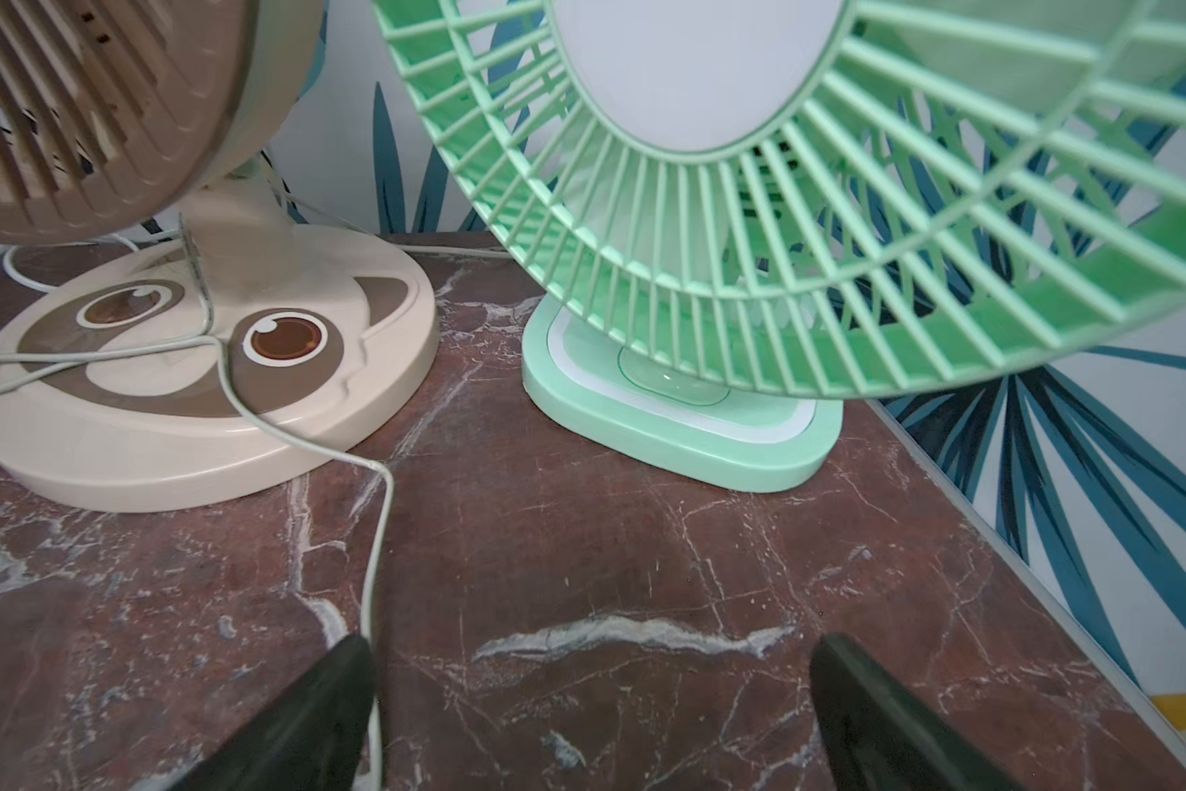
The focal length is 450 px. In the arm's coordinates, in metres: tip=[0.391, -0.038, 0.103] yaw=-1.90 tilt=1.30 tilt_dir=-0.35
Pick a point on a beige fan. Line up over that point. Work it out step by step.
Beige fan: pixel (167, 419)
Spot straight below the gripper: (574, 766)
Error right in the picture ≈ -0.188 m
Error up in the picture ≈ 0.106 m
Picture right, in the arm's axes = (cos(yaw), sin(yaw)) = (cos(-1.90), sin(-1.90)) = (-0.323, -0.946)
Picture up, in the arm's axes = (-sin(yaw), cos(yaw)) = (0.946, -0.323)
Move = error right × picture right + error up × picture up = -0.188 × (-0.323, -0.946) + 0.106 × (0.946, -0.323) = (0.161, 0.144) m
Target = tip + move = (0.391, -0.038) + (0.161, 0.144) = (0.552, 0.106) m
Distance to move = √(0.161² + 0.144²) = 0.216 m
Lined up before the move (within 0.02 m)? 0.216 ≥ 0.02, so no
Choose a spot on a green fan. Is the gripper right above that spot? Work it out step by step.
Green fan: pixel (797, 210)
Spot straight below the gripper: (574, 766)
Error right in the picture ≈ 0.039 m
Error up in the picture ≈ 0.063 m
Picture right, in the arm's axes = (cos(yaw), sin(yaw)) = (cos(-1.90), sin(-1.90)) = (-0.323, -0.946)
Picture up, in the arm's axes = (-sin(yaw), cos(yaw)) = (0.946, -0.323)
Move = error right × picture right + error up × picture up = 0.039 × (-0.323, -0.946) + 0.063 × (0.946, -0.323) = (0.047, -0.057) m
Target = tip + move = (0.391, -0.038) + (0.047, -0.057) = (0.438, -0.095) m
Distance to move = √(0.047² + (-0.057)²) = 0.074 m
Lined up (within 0.02 m)? 0.074 ≥ 0.02, so no
